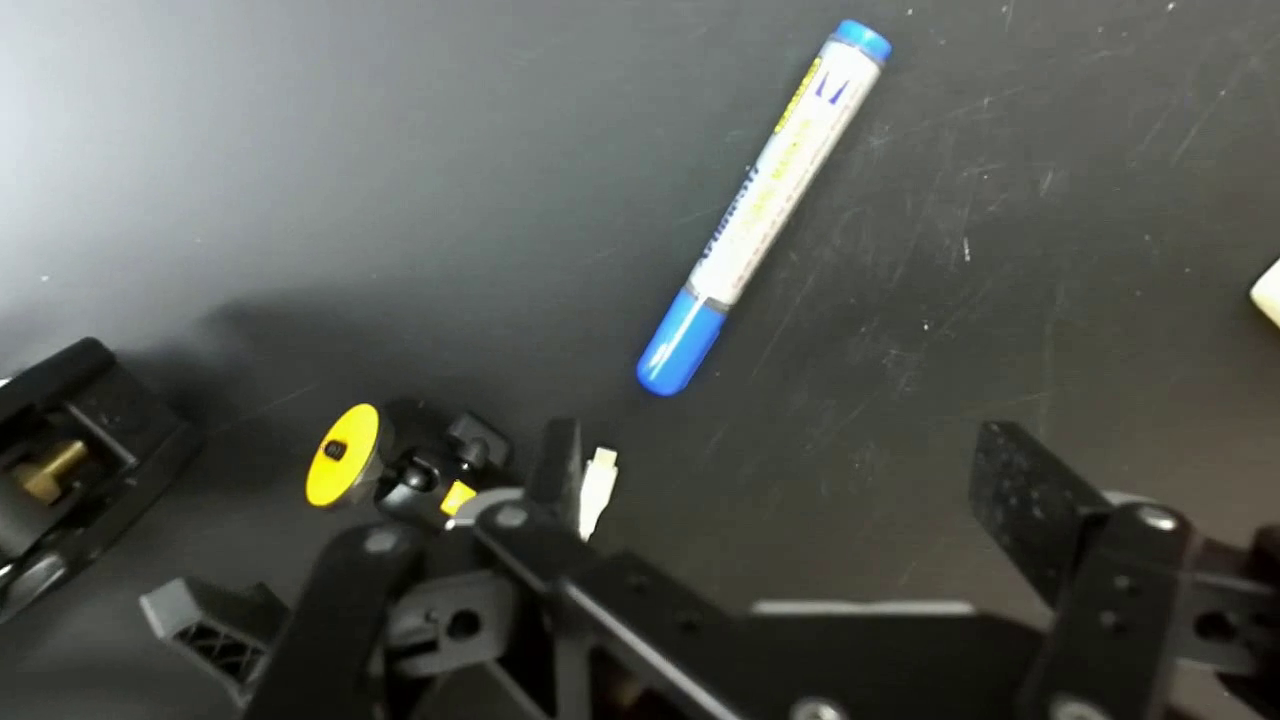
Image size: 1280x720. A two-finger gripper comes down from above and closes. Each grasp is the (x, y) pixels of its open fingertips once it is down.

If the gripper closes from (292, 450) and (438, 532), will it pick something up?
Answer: No

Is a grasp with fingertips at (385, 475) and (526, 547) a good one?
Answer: No

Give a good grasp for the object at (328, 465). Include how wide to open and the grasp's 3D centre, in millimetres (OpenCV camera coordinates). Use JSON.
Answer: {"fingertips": [[305, 402], [420, 462]], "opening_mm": 42, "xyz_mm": [-93, 23, 244]}

